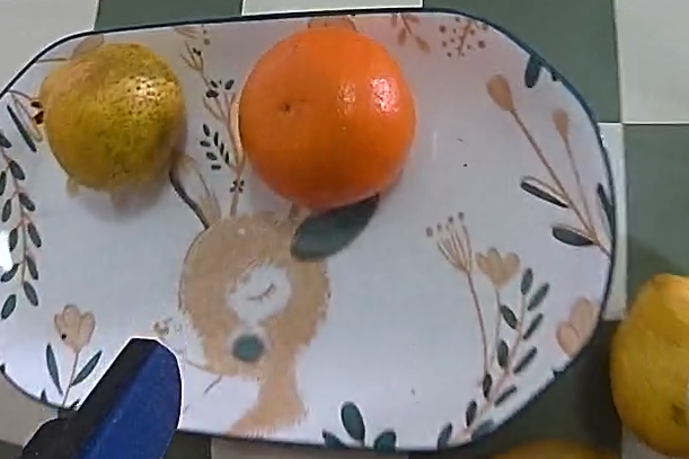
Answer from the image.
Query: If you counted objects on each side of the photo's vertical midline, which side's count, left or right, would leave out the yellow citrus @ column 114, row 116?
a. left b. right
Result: b
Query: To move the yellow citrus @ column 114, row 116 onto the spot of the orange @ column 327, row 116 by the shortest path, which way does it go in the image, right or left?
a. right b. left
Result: a
